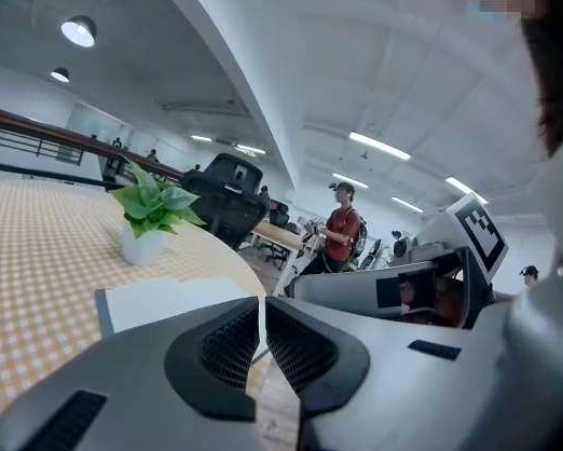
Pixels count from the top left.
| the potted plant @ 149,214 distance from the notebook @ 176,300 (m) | 0.172 |
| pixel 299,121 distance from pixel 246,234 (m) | 3.658 |
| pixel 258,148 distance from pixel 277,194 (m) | 1.802 |
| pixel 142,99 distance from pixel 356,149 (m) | 6.630 |
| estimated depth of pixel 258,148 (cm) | 527.9 |
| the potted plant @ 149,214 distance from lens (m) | 0.251 |
